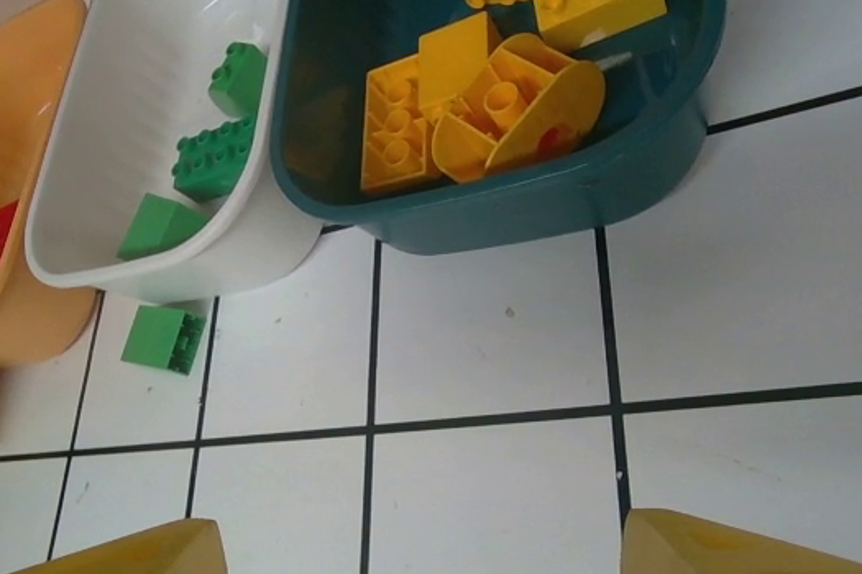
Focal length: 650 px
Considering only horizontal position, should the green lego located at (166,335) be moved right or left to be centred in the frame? Right
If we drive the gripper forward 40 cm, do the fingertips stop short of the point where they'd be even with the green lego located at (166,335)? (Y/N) N
